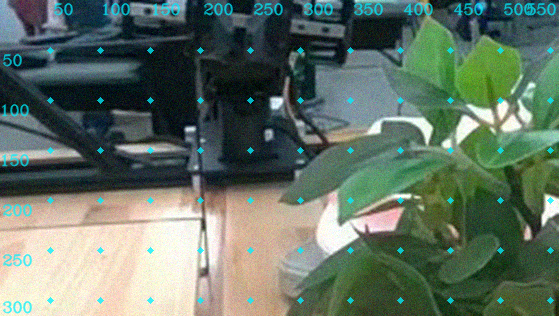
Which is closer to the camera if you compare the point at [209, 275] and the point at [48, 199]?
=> The point at [209, 275]
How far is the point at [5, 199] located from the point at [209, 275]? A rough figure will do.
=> 318 millimeters
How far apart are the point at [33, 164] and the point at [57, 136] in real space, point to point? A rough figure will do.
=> 82 millimeters
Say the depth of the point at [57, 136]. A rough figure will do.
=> 744 millimeters
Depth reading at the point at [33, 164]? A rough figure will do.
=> 803 millimeters
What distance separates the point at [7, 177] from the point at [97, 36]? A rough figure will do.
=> 545 millimeters
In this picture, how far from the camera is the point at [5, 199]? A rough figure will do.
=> 747 millimeters
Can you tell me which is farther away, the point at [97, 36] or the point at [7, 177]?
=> The point at [97, 36]
